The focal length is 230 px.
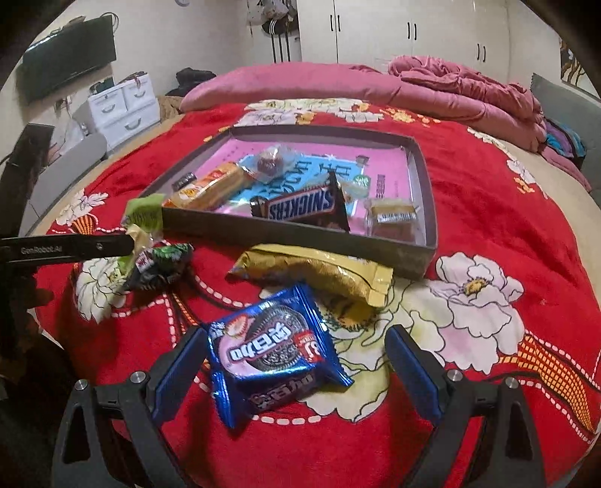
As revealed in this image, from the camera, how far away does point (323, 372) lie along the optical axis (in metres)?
0.105

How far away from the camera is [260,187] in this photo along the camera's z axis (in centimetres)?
24.3

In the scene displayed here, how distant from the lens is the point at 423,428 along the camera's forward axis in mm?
84

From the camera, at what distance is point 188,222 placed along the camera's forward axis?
0.625ft

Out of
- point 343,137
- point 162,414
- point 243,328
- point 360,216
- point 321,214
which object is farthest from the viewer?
point 343,137

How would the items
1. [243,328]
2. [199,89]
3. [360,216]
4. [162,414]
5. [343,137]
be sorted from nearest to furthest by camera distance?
1. [162,414]
2. [243,328]
3. [360,216]
4. [343,137]
5. [199,89]

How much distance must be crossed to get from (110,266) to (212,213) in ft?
0.442

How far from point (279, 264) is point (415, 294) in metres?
0.095

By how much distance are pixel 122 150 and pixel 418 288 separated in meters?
0.837

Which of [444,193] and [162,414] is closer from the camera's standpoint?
[162,414]

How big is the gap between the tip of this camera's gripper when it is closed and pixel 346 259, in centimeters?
4.9

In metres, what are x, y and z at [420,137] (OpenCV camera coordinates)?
(0.204, -0.210, 0.304)

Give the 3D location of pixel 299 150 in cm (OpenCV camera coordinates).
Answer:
(0.2, -16.0, 30.1)

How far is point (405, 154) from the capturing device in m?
0.263

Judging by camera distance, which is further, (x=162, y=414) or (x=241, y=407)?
(x=241, y=407)

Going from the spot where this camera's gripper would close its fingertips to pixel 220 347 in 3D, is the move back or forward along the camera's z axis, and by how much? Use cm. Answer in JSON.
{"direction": "back", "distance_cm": 1.9}

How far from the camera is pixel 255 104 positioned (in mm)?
516

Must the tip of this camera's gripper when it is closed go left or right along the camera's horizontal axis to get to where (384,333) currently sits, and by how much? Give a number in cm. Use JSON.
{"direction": "right", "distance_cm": 4.9}

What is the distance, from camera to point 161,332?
14.0 centimetres

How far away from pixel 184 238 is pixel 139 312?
83mm

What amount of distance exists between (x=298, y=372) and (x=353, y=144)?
0.307 meters

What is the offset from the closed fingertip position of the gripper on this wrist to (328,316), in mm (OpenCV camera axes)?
(18, -3, 12)

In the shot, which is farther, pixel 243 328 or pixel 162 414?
pixel 243 328

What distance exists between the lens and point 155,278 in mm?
154

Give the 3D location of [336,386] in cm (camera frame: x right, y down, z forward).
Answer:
(2.0, 6.5, 10.9)

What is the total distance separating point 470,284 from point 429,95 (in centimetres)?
65.1

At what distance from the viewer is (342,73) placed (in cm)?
53.1
